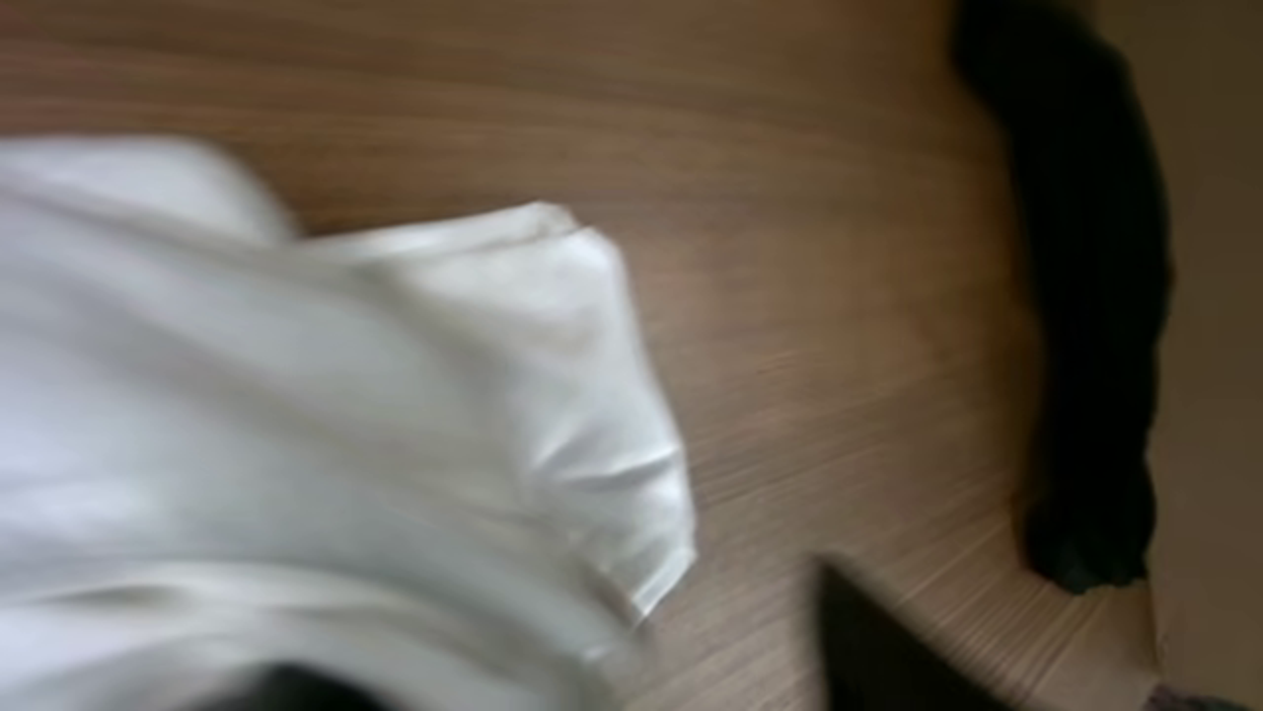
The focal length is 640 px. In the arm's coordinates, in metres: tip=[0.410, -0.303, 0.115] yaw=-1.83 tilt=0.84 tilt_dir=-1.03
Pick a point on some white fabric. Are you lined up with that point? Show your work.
White fabric: at (344, 455)
Where the gripper would land if lowered vertically: (377, 500)
Gap right in the image: about -0.010 m
Gap up in the image: about 0.014 m
Image right, in the arm's axes = (cos(yaw), sin(yaw)) = (cos(-1.83), sin(-1.83)) = (-0.256, -0.967)
Image up, in the arm's axes = (-sin(yaw), cos(yaw)) = (0.967, -0.256)
Move = gap right * image right + gap up * image up = -0.010 * (-0.256, -0.967) + 0.014 * (0.967, -0.256) = (0.016, 0.006) m
New position = tip + move = (0.410, -0.303) + (0.016, 0.006) = (0.426, -0.297) m
Distance to move = sqrt(0.016^2 + 0.006^2) = 0.017 m
Lined up (within 0.02 m)? 0.017 < 0.02, so yes
